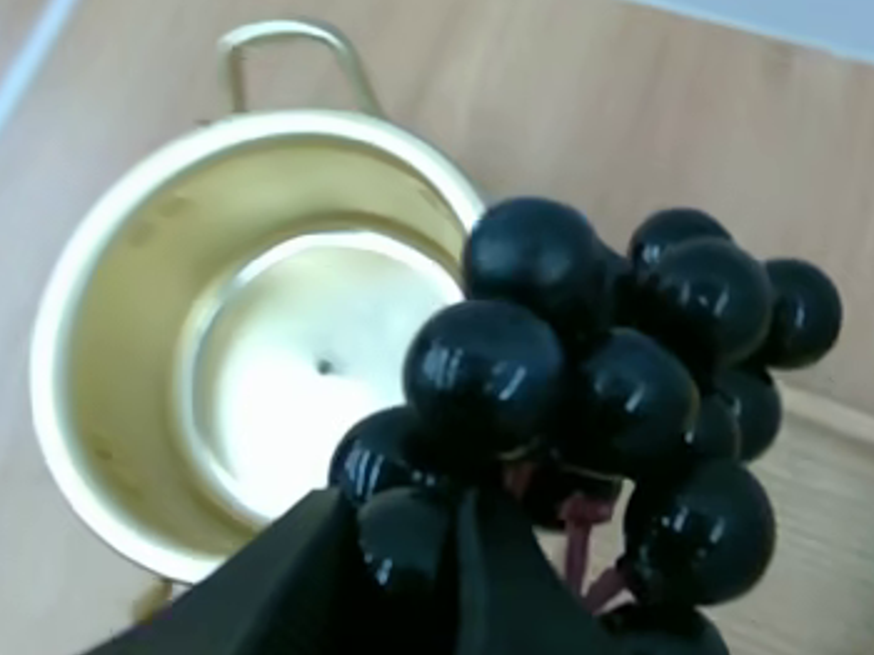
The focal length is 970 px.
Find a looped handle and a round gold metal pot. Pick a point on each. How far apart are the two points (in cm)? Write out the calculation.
Looped handle: at (280, 28), depth ≈ 33.6 cm
Round gold metal pot: at (238, 298), depth ≈ 39.6 cm
Gap across the image ≈ 10.1 cm
Depth gap = 39.6 - 33.6 = 6.0 cm
Distance = √(gap across the image² + depth gap²) = √(10.1² + 6.0²) = 11.7 cm
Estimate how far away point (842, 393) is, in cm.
35.4
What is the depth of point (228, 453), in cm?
37.6
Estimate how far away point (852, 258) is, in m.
0.37
